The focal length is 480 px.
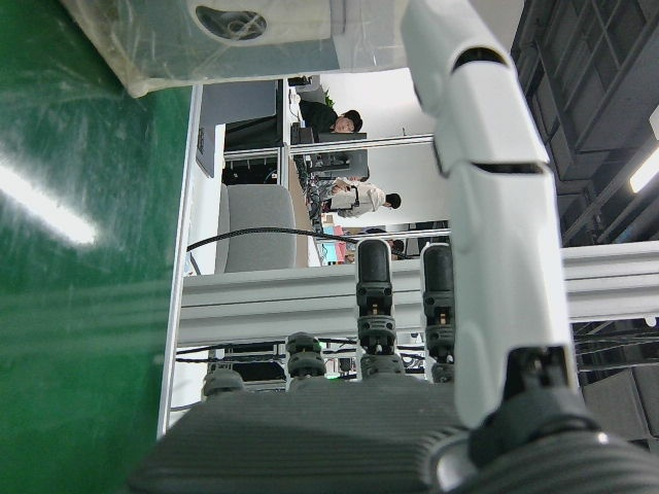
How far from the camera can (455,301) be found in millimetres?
96

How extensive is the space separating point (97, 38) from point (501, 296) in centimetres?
20.1

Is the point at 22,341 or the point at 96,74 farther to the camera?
the point at 96,74

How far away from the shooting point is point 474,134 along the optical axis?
96mm

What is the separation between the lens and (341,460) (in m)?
0.088

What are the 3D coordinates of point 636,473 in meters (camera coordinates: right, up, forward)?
(0.048, -0.035, 0.075)

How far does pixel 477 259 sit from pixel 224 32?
17.8 centimetres

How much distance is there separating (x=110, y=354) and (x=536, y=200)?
0.625 ft

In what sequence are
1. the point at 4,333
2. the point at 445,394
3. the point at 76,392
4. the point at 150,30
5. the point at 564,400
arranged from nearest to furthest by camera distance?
the point at 564,400, the point at 445,394, the point at 4,333, the point at 76,392, the point at 150,30

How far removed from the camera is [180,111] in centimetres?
32.8

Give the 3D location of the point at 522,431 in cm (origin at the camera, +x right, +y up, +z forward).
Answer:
(3.3, -3.1, 8.1)

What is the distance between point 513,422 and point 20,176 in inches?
6.40

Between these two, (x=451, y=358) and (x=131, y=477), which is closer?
(x=131, y=477)

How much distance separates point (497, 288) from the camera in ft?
0.284

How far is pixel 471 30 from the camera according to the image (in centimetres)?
10.8

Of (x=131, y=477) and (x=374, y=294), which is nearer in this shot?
(x=131, y=477)

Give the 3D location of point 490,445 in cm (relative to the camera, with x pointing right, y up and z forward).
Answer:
(2.8, -3.5, 8.5)

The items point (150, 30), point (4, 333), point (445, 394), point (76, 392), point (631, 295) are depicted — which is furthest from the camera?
point (631, 295)

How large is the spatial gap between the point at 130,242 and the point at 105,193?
0.031 meters

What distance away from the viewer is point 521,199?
90 mm

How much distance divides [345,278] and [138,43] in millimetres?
262

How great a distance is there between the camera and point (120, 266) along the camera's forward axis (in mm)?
224

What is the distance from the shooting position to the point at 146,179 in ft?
0.856
